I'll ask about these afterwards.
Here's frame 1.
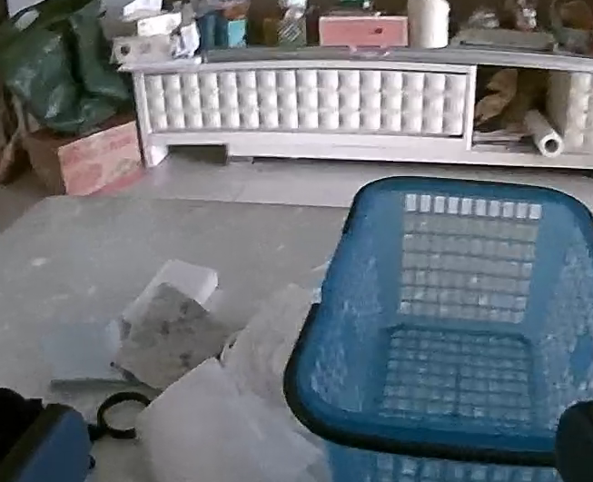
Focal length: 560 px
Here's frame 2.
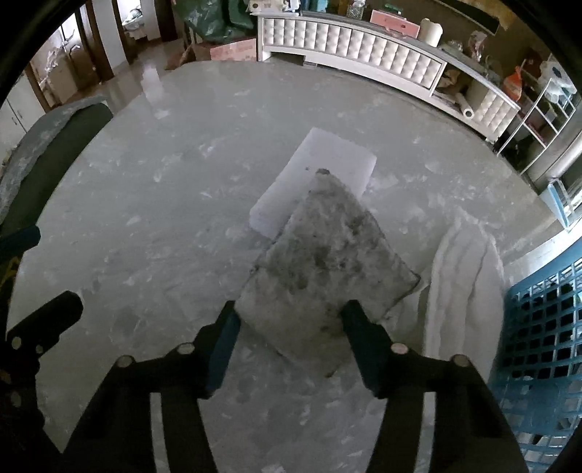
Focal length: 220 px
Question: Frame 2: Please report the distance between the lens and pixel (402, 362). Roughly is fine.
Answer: Depth: 6 cm.

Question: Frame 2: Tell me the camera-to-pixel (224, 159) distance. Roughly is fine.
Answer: Estimated at 16 cm.

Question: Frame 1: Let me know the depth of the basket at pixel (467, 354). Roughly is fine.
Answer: 43 cm, roughly.

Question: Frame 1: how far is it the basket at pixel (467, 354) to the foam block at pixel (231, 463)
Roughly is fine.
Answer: About 21 cm, straight-line.

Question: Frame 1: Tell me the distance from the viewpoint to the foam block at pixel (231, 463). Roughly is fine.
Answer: Roughly 31 cm.

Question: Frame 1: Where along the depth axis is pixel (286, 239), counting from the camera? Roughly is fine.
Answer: Somewhere near 62 cm.

